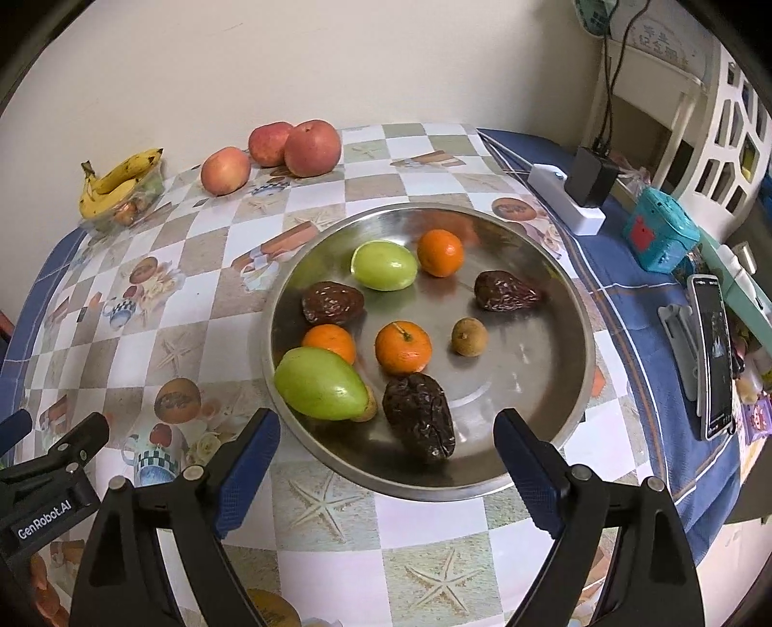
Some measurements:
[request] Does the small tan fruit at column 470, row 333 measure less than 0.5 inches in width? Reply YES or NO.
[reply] NO.
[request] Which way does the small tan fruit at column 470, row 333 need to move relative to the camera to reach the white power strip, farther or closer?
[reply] farther
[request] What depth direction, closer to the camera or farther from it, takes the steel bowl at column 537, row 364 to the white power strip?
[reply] farther
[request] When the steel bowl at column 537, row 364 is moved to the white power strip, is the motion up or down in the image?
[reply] up
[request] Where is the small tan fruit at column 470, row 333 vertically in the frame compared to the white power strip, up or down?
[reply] down
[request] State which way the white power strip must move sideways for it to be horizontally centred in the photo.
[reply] left
